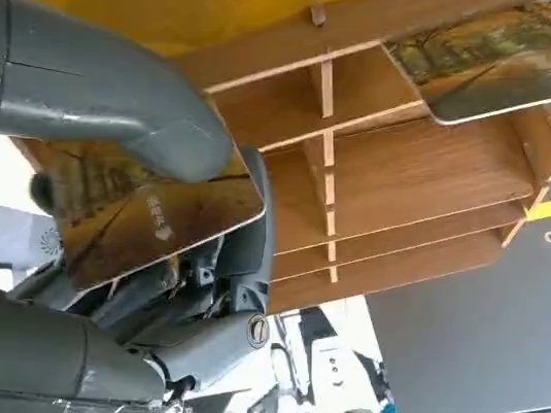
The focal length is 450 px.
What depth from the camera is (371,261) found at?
0.790 feet

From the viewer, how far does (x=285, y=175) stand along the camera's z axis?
22.1cm

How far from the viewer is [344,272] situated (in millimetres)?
241

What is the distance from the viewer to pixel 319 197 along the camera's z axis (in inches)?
8.12

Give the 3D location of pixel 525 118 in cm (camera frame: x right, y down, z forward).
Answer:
(10.8, -3.8, 20.7)

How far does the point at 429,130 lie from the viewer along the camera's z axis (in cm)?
21.9

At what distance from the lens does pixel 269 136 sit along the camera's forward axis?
6.52 inches

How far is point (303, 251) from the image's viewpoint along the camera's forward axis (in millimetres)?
224

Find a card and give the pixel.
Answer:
(148,210)

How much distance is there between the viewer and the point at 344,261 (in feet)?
0.72
